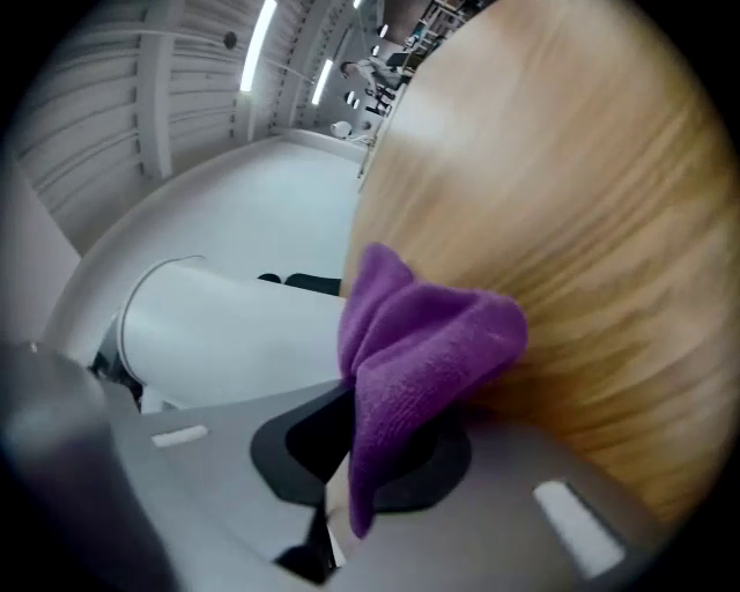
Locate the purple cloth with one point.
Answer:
(422, 347)

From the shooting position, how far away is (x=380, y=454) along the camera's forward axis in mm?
63

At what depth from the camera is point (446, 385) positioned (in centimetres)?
6.4

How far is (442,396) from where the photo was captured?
0.210 feet
